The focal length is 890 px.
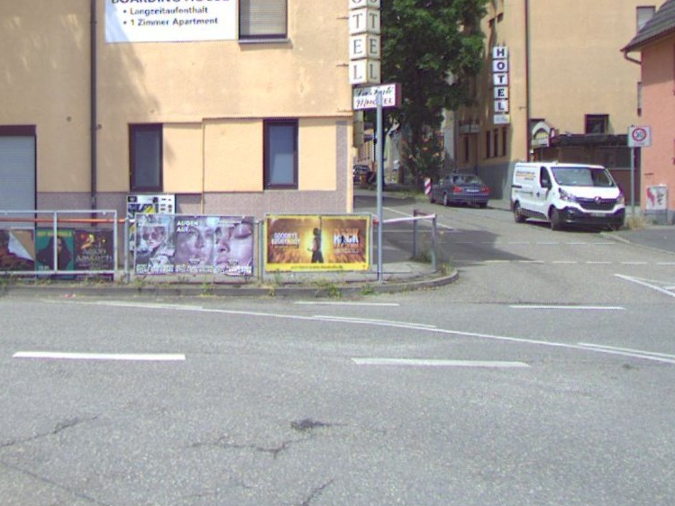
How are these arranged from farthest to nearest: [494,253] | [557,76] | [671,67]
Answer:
[557,76], [671,67], [494,253]

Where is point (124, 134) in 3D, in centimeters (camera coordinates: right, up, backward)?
(-400, 216, -1660)

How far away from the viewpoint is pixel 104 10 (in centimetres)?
1640

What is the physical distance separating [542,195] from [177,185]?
15.9 m

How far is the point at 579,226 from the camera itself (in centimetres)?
2879

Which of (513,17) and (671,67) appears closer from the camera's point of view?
(671,67)

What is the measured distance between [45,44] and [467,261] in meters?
9.29

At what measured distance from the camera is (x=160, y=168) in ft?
55.8

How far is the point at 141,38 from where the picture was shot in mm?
16506

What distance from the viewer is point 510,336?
9.75 m

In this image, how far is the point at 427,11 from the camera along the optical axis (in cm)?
4158

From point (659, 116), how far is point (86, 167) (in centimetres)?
2123

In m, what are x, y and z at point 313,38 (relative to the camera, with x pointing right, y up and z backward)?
(-0.46, 3.86, -16.89)

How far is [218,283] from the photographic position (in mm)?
13572

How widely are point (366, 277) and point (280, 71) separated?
436 cm

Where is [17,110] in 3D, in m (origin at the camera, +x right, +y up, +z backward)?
(-6.08, 2.63, -16.30)

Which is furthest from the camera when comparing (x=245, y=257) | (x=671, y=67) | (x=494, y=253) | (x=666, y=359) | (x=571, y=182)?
(x=671, y=67)

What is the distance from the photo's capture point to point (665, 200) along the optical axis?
30679 mm

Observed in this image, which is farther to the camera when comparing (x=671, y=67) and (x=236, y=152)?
(x=671, y=67)

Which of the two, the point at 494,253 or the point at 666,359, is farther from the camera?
the point at 494,253

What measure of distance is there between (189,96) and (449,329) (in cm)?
843

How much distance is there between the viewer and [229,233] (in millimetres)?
13747

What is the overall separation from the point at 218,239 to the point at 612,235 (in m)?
14.8
